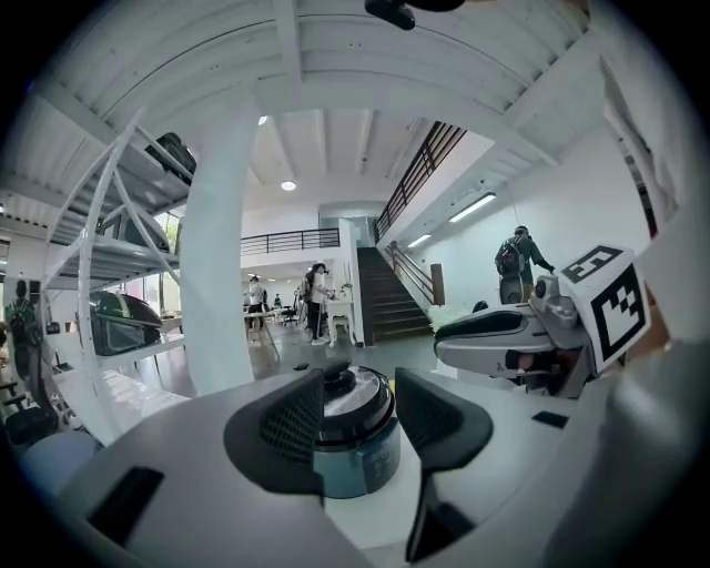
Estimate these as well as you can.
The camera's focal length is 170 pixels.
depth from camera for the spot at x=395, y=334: 292 cm.
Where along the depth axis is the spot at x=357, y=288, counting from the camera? 270 cm.
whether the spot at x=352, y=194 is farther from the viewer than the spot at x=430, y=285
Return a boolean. True
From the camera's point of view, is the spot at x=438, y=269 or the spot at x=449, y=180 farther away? The spot at x=438, y=269.
